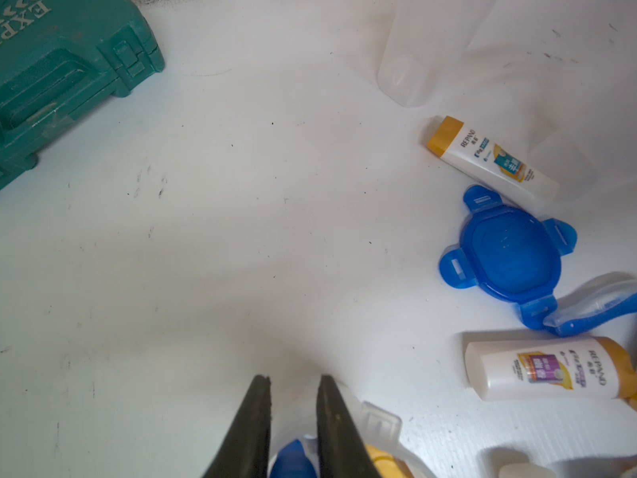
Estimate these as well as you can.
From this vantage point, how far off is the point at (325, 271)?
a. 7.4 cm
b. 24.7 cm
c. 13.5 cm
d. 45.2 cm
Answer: b. 24.7 cm
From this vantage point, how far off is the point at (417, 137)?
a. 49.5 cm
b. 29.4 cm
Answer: b. 29.4 cm
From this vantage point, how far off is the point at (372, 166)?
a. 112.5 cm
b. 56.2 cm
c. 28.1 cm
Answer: c. 28.1 cm
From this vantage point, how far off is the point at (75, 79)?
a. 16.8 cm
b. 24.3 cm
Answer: b. 24.3 cm
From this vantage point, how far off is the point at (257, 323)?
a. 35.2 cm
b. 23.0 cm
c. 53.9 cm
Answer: b. 23.0 cm
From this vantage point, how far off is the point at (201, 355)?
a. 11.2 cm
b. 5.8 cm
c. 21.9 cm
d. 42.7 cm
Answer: c. 21.9 cm
